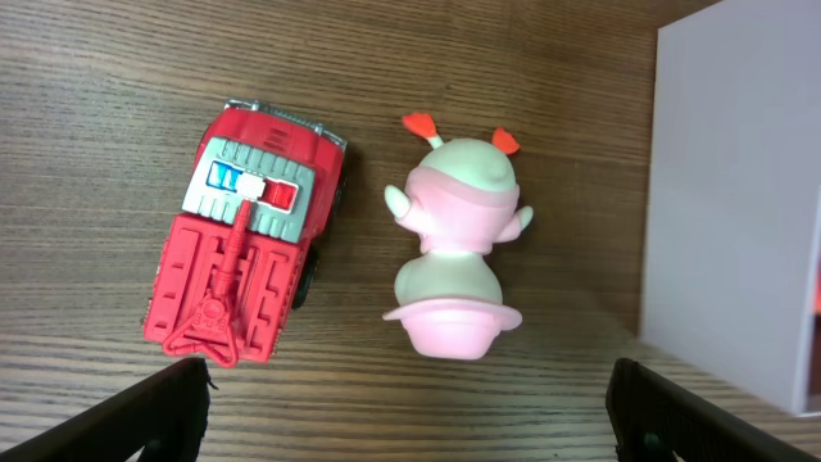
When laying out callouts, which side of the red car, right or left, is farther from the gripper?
left
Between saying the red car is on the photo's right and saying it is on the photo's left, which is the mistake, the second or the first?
the first
